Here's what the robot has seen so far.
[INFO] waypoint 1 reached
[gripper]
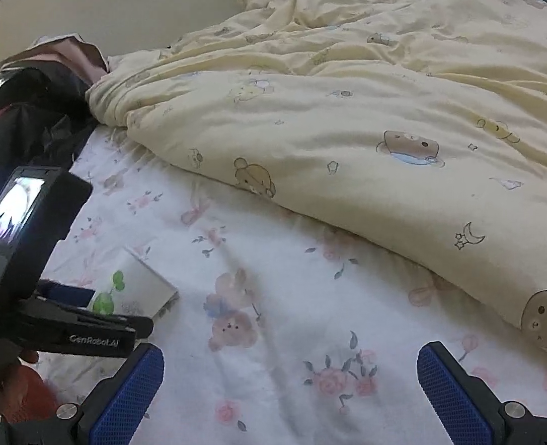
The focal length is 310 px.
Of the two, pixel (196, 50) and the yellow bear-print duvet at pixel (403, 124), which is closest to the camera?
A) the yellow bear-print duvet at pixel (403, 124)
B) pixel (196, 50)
A
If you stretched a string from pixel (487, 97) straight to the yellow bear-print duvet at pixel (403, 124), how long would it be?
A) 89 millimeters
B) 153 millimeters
B
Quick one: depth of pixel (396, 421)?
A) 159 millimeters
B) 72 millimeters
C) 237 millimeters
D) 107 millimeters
A
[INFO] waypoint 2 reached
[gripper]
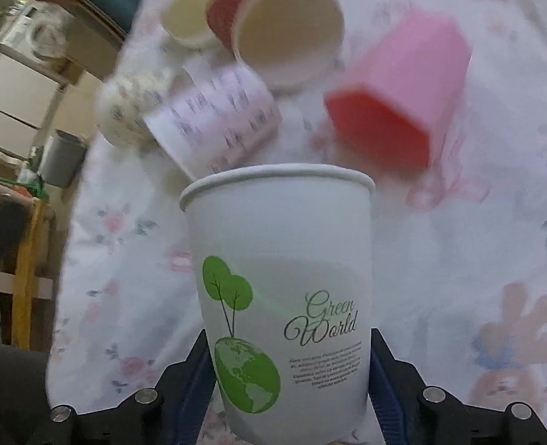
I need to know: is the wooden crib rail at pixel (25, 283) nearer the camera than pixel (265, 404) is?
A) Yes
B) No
B
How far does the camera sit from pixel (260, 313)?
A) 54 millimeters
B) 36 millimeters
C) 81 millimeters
C
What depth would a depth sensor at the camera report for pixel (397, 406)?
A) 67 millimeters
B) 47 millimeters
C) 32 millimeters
A
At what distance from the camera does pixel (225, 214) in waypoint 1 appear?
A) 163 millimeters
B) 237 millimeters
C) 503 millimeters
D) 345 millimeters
D
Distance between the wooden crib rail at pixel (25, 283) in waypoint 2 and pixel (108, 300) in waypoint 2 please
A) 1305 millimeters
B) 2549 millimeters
A
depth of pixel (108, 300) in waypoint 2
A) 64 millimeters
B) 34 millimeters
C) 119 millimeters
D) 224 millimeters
D
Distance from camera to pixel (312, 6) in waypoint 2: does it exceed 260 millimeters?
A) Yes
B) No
B
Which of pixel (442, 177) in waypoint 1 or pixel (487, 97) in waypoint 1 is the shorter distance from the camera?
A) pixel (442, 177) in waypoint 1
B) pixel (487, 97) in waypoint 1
A
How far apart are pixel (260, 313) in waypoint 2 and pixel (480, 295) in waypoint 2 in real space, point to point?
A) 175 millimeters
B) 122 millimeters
B
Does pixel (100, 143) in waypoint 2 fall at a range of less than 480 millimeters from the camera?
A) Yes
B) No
A
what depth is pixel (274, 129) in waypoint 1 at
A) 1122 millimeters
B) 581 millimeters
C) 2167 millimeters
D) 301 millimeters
D
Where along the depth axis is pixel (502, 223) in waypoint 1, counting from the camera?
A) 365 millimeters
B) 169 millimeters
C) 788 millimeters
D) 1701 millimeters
B
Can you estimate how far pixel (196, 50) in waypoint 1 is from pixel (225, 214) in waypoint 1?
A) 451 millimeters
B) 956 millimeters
A
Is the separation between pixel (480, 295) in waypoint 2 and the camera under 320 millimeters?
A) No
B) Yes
B
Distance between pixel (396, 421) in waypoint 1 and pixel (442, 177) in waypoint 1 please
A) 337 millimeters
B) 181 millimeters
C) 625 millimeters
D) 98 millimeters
B
